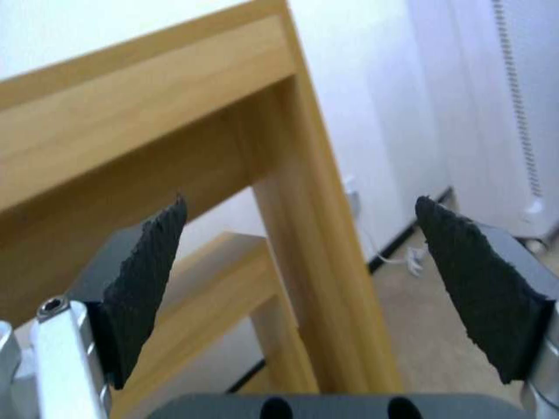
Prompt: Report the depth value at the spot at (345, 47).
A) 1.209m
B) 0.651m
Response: A

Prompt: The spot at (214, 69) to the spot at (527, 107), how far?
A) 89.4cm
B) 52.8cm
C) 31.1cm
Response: A

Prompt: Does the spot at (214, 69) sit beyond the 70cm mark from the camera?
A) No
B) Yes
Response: A

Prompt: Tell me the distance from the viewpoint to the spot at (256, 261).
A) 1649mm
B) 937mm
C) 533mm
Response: C

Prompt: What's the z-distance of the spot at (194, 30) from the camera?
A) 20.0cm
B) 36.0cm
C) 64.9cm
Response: B

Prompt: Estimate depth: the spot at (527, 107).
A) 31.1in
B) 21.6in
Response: A

